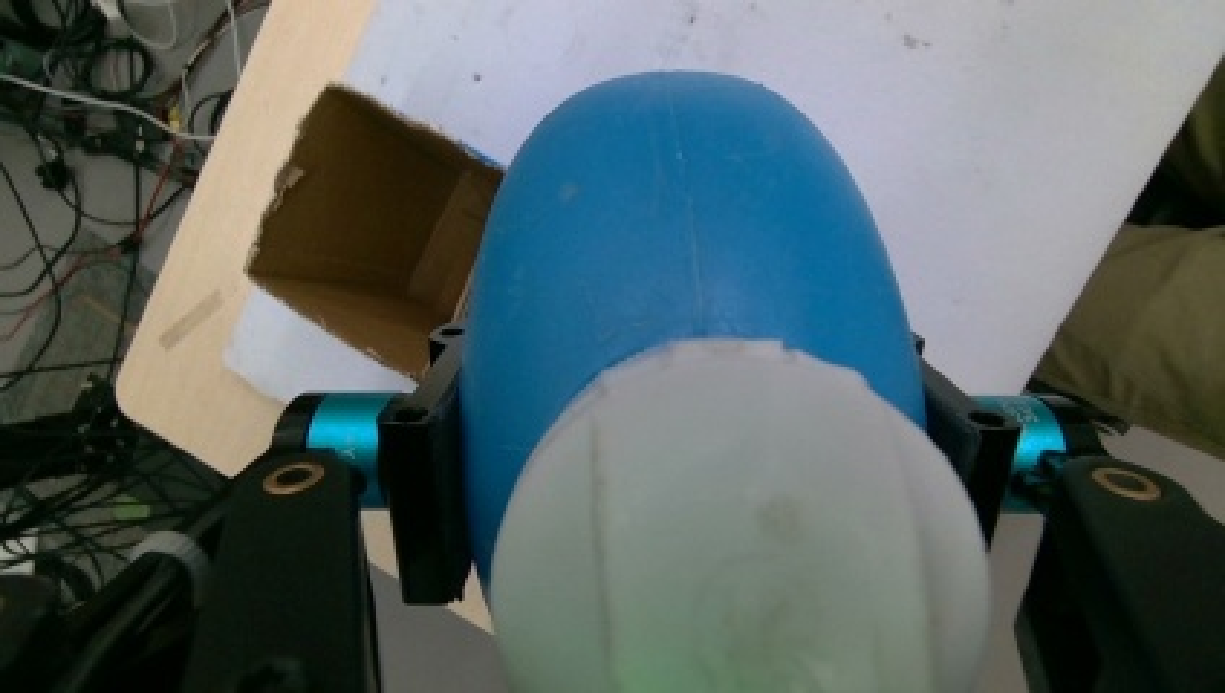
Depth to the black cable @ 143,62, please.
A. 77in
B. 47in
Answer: B
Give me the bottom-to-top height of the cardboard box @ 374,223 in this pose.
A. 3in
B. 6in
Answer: B
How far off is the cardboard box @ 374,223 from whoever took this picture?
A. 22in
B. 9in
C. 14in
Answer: C
